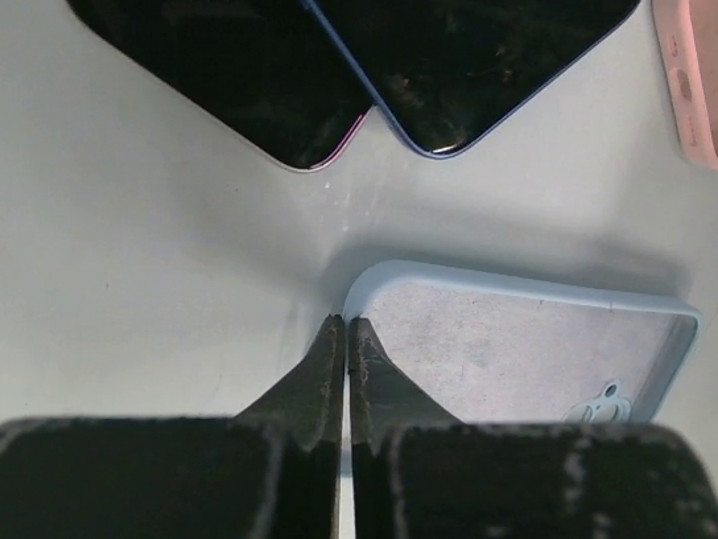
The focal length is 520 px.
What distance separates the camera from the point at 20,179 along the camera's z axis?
11.7 cm

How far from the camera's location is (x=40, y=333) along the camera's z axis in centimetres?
13.1

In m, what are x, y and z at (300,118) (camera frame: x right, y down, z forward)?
(-0.014, -0.037, 0.126)

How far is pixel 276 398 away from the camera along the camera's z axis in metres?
0.090

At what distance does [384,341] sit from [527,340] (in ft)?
0.186

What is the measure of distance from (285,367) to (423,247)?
0.057 m

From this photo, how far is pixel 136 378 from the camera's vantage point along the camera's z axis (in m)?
0.145

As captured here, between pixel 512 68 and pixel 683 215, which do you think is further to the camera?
pixel 683 215

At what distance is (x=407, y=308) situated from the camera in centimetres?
16.4

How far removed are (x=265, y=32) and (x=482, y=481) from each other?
0.111 m

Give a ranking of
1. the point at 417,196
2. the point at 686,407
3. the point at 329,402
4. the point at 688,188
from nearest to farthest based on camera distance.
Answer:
the point at 329,402 < the point at 417,196 < the point at 688,188 < the point at 686,407

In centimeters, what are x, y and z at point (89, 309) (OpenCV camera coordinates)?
(-7.1, 1.1, 13.3)

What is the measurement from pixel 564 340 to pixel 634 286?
36mm

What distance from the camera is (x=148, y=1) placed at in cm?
10.7

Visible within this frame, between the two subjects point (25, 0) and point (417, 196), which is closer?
point (25, 0)

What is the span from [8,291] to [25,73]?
0.171 feet

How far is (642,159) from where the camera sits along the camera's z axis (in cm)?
17.5

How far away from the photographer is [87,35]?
11.1cm

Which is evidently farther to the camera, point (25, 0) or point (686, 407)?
point (686, 407)

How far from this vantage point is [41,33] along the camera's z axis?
0.108 metres

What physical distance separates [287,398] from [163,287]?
6.5 centimetres

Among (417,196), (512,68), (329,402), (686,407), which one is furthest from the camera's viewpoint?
(686,407)

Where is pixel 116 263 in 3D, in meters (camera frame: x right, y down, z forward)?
(-0.062, -0.002, 0.131)
